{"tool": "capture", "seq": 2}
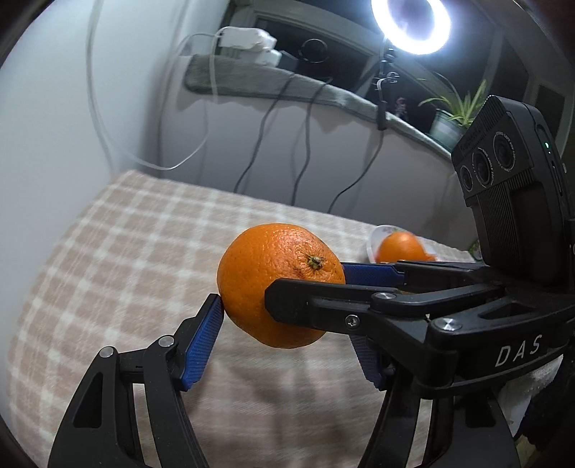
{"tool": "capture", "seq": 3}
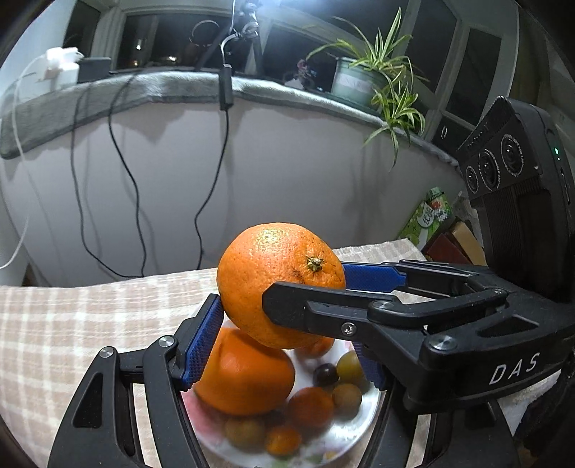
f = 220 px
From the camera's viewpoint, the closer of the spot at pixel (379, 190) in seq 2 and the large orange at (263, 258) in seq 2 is the large orange at (263, 258) in seq 2.
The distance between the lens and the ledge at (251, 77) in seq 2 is 0.335 meters.
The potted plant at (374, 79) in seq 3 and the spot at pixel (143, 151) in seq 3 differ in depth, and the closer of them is the spot at pixel (143, 151) in seq 3.
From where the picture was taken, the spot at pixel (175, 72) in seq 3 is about 0.212 meters away.
